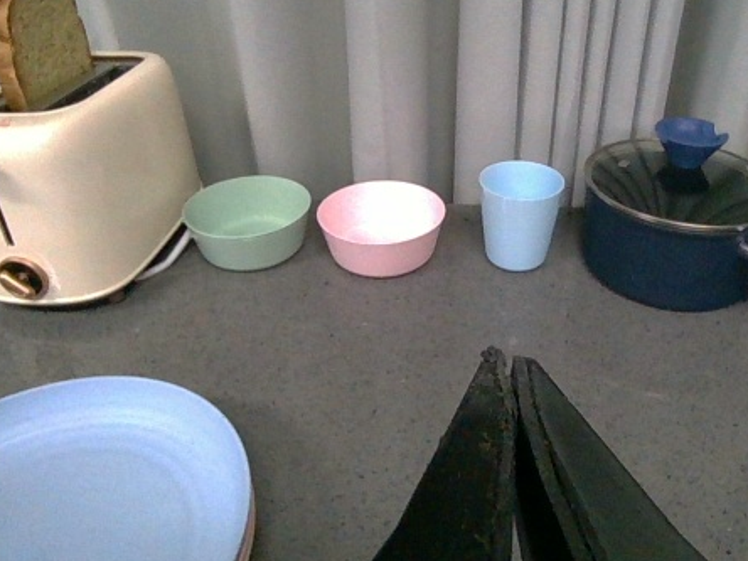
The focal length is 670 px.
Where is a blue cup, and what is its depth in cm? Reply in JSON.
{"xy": [521, 214], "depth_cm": 57.5}
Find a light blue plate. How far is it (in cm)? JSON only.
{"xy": [58, 497], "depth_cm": 38.0}
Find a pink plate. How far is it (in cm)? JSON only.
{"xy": [238, 556], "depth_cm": 32.4}
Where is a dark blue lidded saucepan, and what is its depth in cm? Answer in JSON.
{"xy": [681, 228], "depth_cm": 51.9}
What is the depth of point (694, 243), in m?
0.524
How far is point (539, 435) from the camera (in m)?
0.079
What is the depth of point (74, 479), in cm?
39.0
